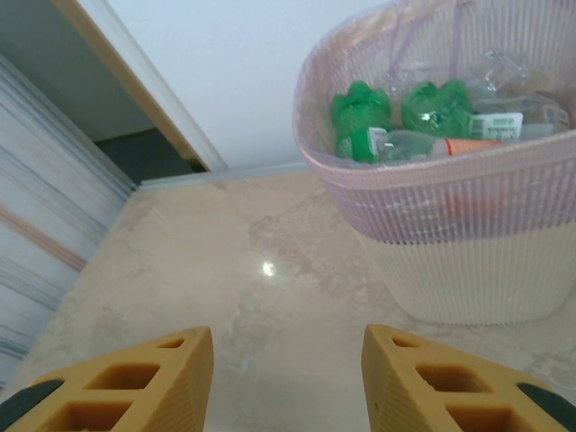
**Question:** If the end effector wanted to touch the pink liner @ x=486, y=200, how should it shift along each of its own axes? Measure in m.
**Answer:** right by 0.130, then down by 0.024, then forward by 0.145

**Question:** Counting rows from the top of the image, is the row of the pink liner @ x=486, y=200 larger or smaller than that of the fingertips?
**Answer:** smaller

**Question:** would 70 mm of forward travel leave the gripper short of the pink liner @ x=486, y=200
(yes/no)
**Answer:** yes

